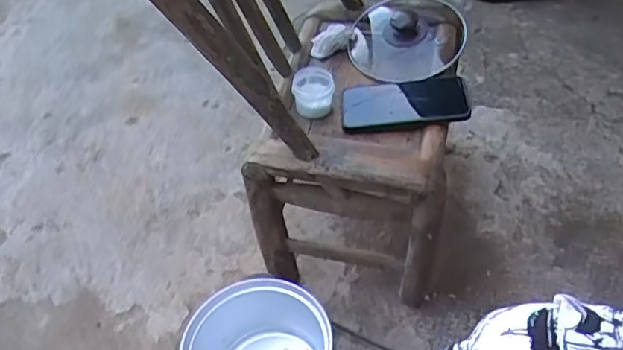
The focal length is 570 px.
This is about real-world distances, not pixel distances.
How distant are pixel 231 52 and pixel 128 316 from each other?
526 millimetres

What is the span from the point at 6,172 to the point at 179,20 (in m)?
0.792

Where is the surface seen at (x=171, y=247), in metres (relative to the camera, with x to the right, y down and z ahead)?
(-0.250, 0.129, 1.021)

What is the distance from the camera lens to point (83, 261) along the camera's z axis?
3.270ft

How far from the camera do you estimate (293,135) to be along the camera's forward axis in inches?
26.40

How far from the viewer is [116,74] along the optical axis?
1354 millimetres

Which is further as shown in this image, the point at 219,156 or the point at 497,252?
the point at 219,156

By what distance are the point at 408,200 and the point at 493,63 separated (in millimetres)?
744

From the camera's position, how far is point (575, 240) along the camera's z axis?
0.934 m

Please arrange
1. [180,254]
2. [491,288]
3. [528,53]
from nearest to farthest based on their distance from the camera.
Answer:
[491,288]
[180,254]
[528,53]

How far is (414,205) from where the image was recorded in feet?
2.282

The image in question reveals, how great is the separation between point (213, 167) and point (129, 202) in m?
0.174

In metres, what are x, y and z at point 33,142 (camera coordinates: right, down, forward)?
(-0.596, -0.070, 1.230)

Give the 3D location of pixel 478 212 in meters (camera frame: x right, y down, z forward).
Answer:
(0.289, 0.065, 0.995)

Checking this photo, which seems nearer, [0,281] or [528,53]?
[0,281]

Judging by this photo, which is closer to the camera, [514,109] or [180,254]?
[180,254]

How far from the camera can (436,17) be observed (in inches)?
35.58

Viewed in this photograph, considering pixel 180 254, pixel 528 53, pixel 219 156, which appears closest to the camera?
pixel 180 254

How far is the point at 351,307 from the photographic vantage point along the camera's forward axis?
2.927 feet

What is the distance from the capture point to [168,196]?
109.8 centimetres

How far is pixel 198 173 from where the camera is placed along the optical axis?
1.136 metres

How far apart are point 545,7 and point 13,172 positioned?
1334 mm

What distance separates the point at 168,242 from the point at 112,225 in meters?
0.114
